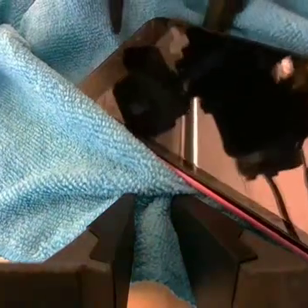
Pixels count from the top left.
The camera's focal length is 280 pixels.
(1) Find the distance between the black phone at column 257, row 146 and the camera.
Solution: approx. 4.3 in
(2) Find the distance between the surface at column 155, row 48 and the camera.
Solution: approx. 5.8 in
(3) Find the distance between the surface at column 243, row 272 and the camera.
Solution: approx. 2.3 in
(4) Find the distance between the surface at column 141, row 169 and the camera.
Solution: approx. 4.3 in
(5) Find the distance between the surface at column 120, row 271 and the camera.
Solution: approx. 2.6 in
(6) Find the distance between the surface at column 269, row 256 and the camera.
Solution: approx. 2.5 in
